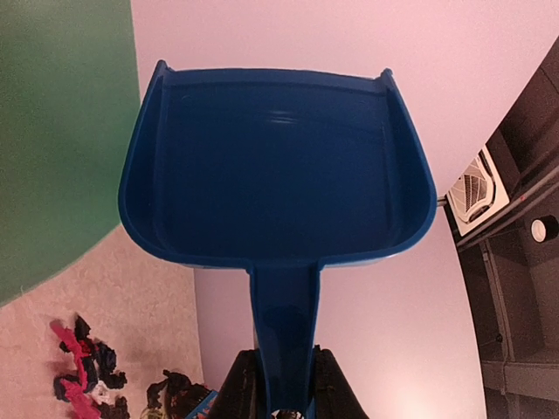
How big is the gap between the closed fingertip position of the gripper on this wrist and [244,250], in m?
0.042

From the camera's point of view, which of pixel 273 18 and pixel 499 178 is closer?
pixel 273 18

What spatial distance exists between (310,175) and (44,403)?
0.428 meters

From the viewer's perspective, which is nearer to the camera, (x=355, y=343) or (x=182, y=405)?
(x=182, y=405)

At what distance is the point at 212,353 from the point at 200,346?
4.9 cm

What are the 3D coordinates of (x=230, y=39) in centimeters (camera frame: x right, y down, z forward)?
(-7.0, -23.7, 38.1)

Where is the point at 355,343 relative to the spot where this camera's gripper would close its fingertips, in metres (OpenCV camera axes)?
(0.242, 0.379, 0.818)

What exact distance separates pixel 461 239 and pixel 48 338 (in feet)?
10.038

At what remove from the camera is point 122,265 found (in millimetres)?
558

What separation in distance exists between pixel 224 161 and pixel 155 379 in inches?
25.12

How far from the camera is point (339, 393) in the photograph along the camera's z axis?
0.219 feet

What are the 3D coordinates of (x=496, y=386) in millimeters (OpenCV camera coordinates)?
(2265, 1846, 2300)

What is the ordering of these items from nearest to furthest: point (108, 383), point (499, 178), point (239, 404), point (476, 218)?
point (239, 404) → point (108, 383) → point (499, 178) → point (476, 218)

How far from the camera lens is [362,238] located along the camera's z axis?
0.382 ft

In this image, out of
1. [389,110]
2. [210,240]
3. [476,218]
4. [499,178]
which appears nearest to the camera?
[210,240]

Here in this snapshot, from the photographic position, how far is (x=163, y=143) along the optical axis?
124 millimetres

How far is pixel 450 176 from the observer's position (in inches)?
35.96

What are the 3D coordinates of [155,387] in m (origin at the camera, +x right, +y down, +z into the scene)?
(-0.270, 0.384, 0.556)

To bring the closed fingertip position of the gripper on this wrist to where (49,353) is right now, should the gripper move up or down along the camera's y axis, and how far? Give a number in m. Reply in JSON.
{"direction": "down", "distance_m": 0.142}

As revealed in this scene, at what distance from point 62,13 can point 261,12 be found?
10.44 inches

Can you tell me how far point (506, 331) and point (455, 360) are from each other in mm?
2278

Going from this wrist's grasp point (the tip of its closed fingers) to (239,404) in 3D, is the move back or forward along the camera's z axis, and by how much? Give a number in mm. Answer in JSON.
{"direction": "back", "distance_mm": 30}

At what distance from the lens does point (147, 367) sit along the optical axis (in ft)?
1.802

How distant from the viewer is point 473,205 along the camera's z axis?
7.575 ft

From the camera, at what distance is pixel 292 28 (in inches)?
14.91

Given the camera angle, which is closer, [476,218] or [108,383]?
[108,383]

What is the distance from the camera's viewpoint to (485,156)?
82.08 inches
